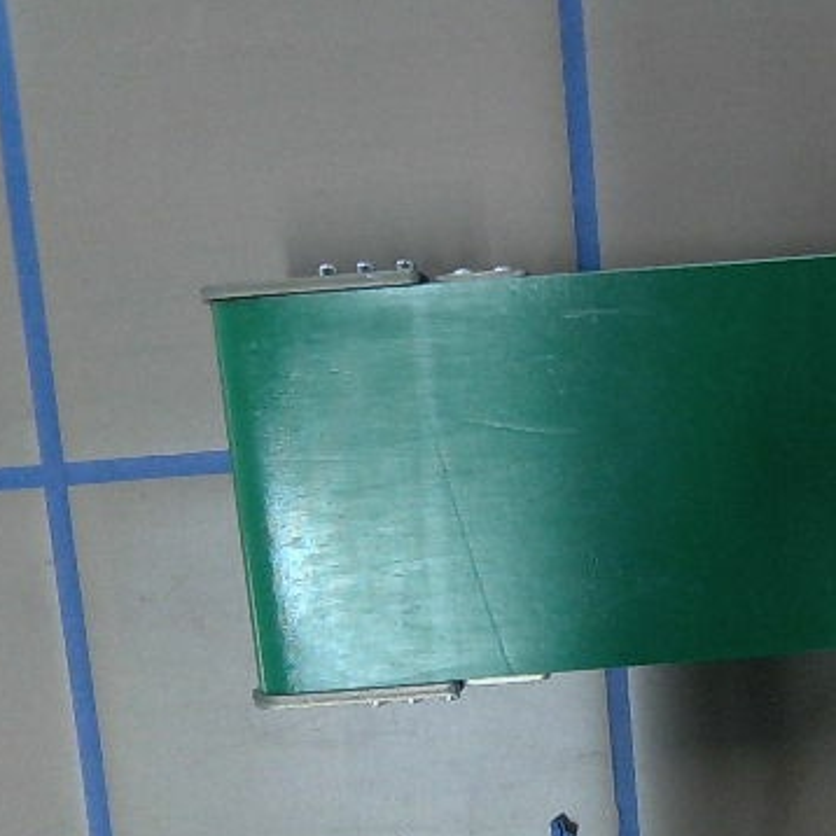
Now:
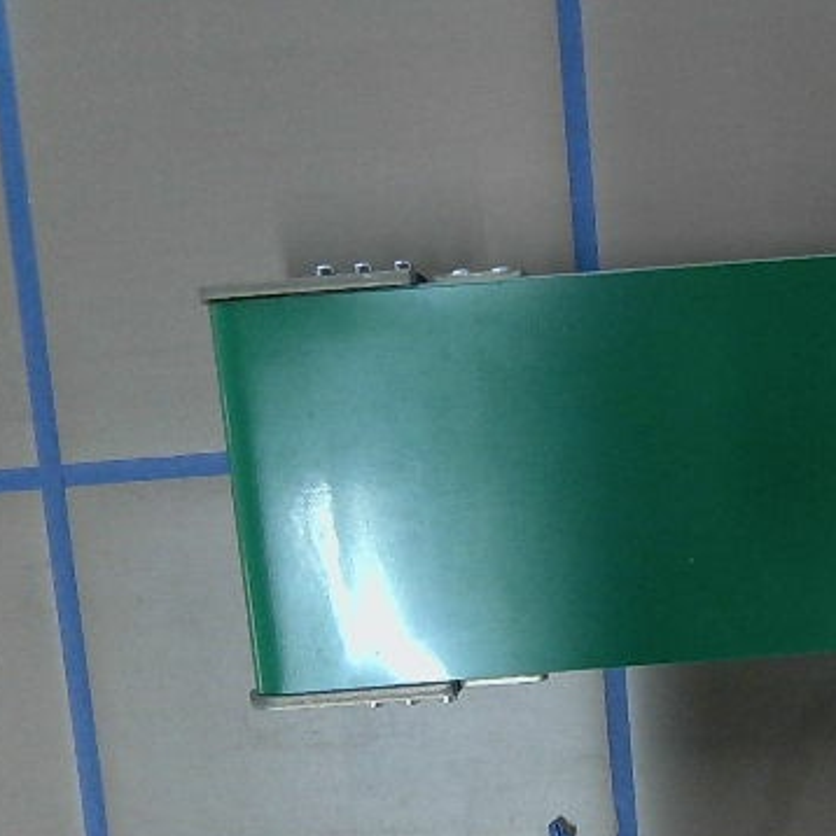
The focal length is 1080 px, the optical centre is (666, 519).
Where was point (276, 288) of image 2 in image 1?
[277, 287]
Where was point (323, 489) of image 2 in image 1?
[324, 488]
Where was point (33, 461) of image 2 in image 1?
[36, 459]
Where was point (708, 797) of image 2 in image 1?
[710, 795]
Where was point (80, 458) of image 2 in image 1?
[83, 456]
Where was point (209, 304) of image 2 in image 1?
[210, 303]
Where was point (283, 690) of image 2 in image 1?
[286, 688]
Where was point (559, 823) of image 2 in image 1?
[560, 820]
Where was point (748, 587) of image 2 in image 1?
[750, 586]
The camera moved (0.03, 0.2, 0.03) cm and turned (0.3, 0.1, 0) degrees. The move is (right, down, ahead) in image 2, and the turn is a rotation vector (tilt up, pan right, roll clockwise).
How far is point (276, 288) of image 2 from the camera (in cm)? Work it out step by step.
Match in image 1: (277, 287)
Lens distortion: small
Corrected for the turn = (277, 287) rotated by (-0.3, -0.1, 0) degrees = (275, 293)
Shift in y = 293 - 288 = 5 px, too small to triangulate
Depth by eye ≈ 39.8 cm
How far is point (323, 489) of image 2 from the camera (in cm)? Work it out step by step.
Match in image 1: (324, 488)
Lens distortion: small
Corrected for the turn = (324, 488) rotated by (-0.3, -0.1, 0) degrees = (322, 494)
Shift in y = 494 - 489 = 5 px, too small to triangulate
Depth by eye ≈ 40.5 cm
